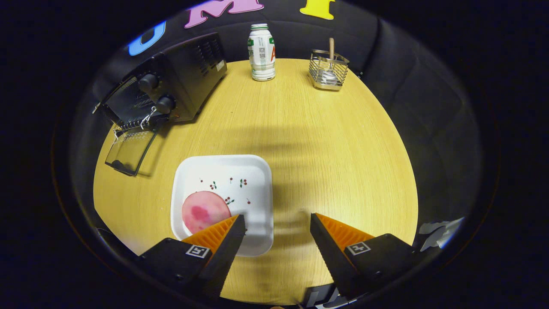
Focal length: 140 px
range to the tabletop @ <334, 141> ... 22.6 cm
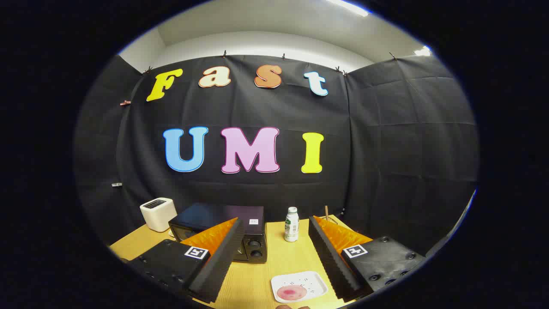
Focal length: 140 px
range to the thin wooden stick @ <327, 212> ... 61.1 cm
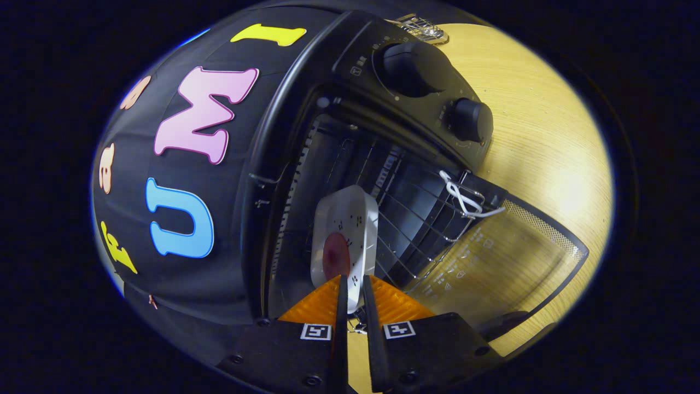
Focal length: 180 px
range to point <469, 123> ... 8.7 cm
